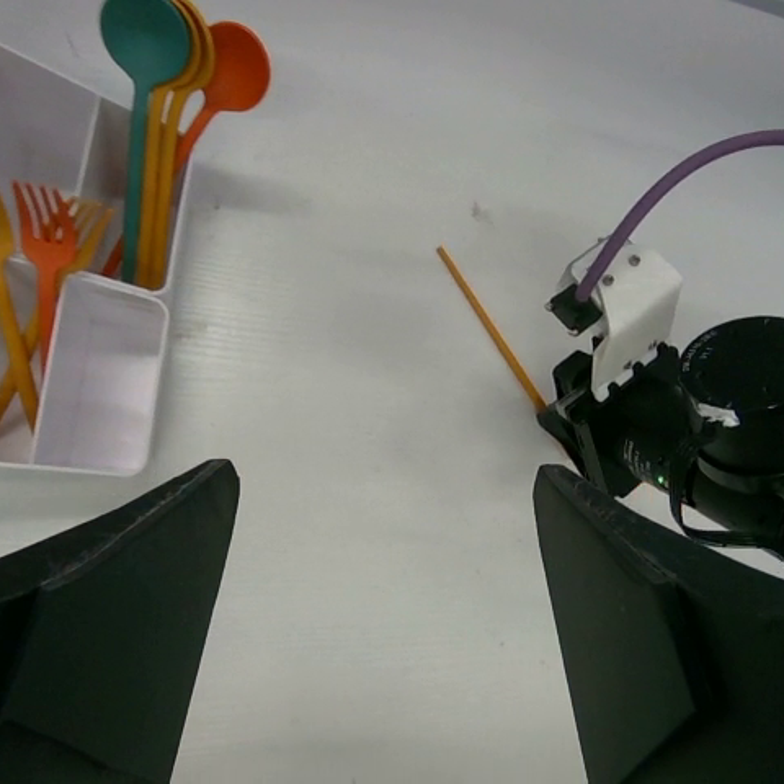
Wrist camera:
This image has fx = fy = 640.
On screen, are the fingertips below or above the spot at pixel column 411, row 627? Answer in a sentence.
The fingertips appear above the spot at pixel column 411, row 627 in the 2D image.
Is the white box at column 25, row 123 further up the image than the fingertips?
Yes.
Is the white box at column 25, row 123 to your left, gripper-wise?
yes
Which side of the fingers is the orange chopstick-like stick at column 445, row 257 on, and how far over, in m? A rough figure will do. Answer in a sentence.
To line the gripper up with the orange chopstick-like stick at column 445, row 257, it needs to move 0.03 m to the right.
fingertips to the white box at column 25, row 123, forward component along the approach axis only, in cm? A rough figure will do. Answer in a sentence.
The remaining forward travel before the fingers are even with the white box at column 25, row 123 is 25 cm.
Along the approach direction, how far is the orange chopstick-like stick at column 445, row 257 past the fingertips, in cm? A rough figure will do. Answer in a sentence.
The forward distance from the fingertips along the gripper's pointing direction to the orange chopstick-like stick at column 445, row 257 is 30 cm.
